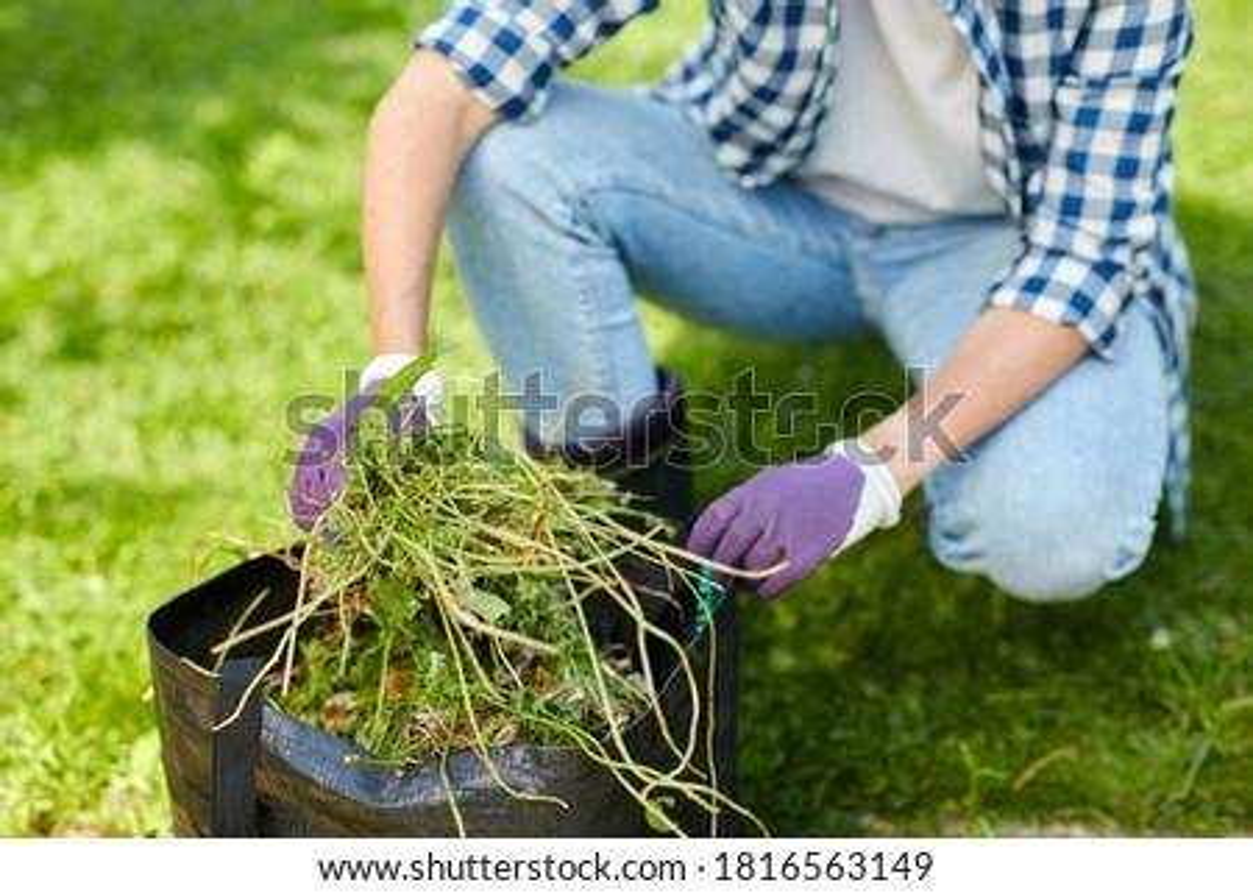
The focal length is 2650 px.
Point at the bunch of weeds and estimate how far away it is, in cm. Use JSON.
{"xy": [488, 616], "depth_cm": 188.2}
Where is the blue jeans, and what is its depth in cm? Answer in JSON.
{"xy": [800, 285], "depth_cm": 244.6}
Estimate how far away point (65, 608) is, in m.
2.478
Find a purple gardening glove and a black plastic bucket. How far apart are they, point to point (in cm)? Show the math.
Purple gardening glove: at (797, 516), depth ≈ 206.3 cm
Black plastic bucket: at (388, 800), depth ≈ 184.1 cm
Gap in the image plane ≈ 35.5 cm
Depth gap = 206.3 - 184.1 = 22.2 cm
Total distance = sqrt(gap in the image plane^2 + depth gap^2) = sqrt(35.5^2 + 22.2^2) = 41.9 cm
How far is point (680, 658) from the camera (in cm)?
189.9
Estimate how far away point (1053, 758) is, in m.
2.302
